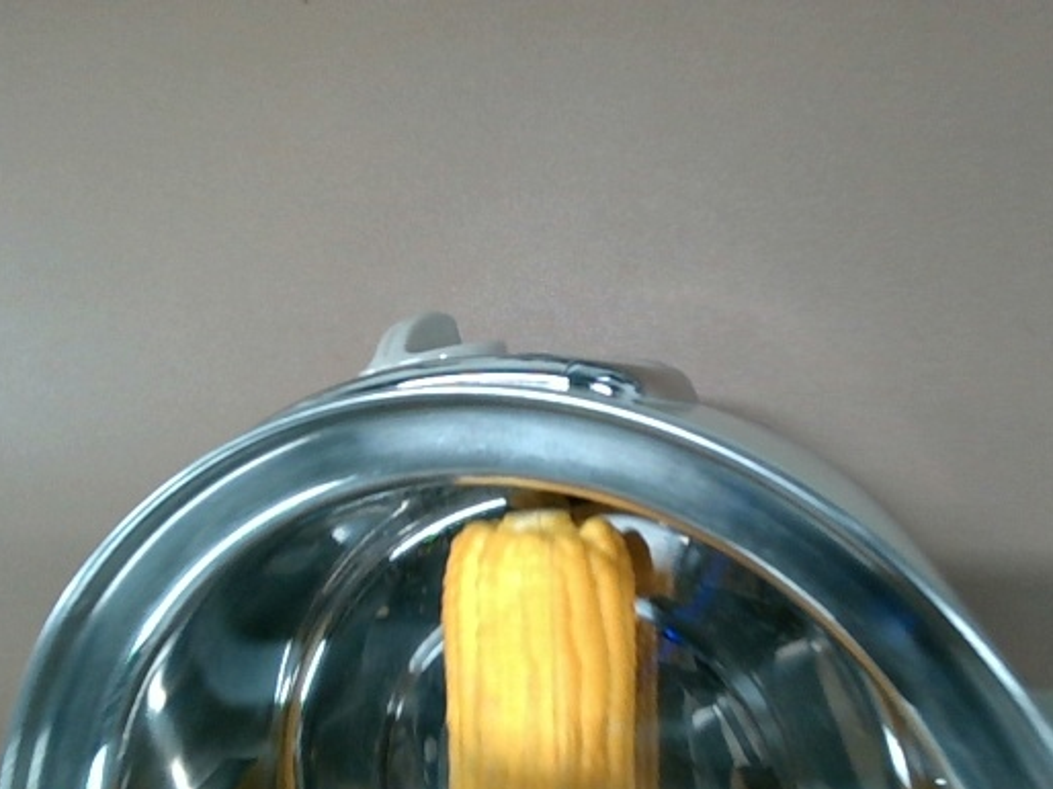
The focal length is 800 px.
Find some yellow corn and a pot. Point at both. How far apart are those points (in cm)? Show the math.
Yellow corn: at (543, 718), depth ~ 16.3 cm
Pot: at (513, 419), depth ~ 14.6 cm
Offset in the image plane ~ 6.0 cm
Depth offset = 16.3 - 14.6 = 1.7 cm
Total distance = sqrt(offset in the image plane**2 + depth offset**2) = sqrt(6.0**2 + 1.7**2) = 6.2 cm
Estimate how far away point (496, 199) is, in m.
0.283
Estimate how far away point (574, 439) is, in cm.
14.3
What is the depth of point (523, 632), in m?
0.164
